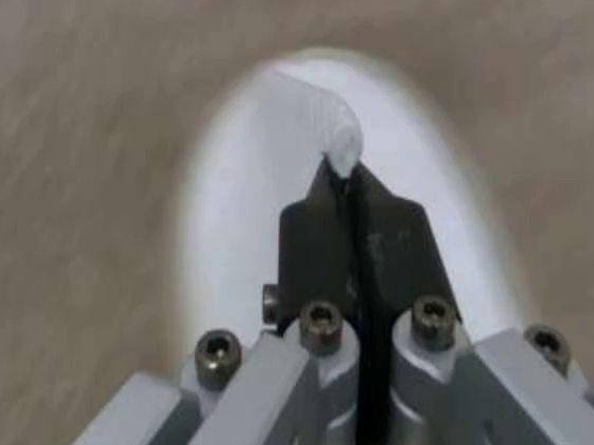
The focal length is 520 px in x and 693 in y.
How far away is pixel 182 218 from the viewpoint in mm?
313

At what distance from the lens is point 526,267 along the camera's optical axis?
0.965 ft

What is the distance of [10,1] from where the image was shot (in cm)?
40.2

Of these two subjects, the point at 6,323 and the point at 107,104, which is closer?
the point at 6,323

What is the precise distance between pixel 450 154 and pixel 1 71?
323mm

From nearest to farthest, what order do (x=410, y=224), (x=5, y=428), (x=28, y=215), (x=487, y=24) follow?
1. (x=410, y=224)
2. (x=5, y=428)
3. (x=28, y=215)
4. (x=487, y=24)

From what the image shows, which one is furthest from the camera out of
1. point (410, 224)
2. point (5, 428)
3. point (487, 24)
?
point (487, 24)

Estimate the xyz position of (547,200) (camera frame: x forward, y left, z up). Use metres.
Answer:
(0.313, -0.155, 0.010)

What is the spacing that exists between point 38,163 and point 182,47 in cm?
11.7

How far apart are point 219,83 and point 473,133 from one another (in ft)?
0.577

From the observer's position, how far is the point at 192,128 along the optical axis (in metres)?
0.343

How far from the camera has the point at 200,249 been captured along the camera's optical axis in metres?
0.303

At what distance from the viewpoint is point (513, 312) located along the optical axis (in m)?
0.283

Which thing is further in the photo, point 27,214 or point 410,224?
point 27,214

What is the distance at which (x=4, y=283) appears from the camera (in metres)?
0.296

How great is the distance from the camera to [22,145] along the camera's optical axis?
1.114 feet

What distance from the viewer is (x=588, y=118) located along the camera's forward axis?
1.119ft

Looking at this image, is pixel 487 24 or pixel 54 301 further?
pixel 487 24

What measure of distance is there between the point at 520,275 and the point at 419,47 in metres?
0.148

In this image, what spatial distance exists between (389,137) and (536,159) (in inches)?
3.73

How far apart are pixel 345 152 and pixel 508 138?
23.9cm

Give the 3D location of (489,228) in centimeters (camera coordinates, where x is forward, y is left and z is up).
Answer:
(30.6, -11.5, -0.3)

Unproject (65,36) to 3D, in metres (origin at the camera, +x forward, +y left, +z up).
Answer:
(0.383, 0.176, 0.107)
